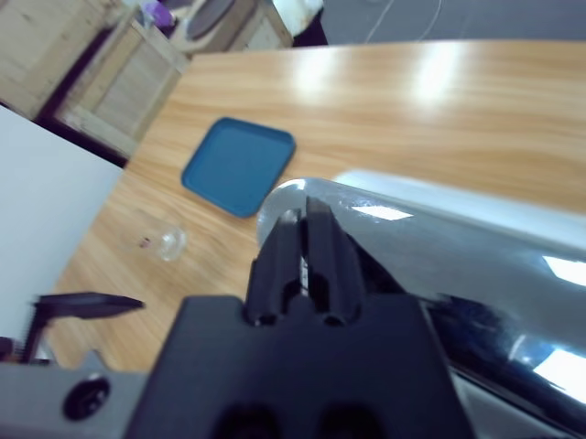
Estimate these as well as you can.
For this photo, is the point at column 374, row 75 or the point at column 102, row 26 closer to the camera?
the point at column 374, row 75
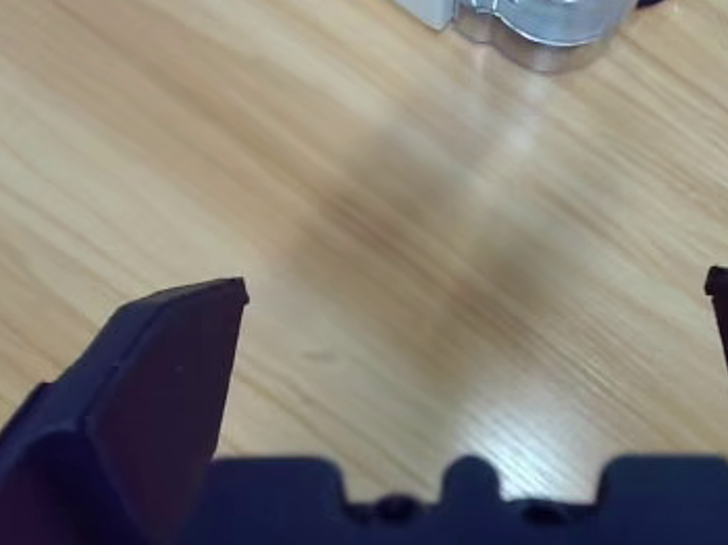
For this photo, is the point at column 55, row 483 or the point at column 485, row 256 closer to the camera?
the point at column 55, row 483
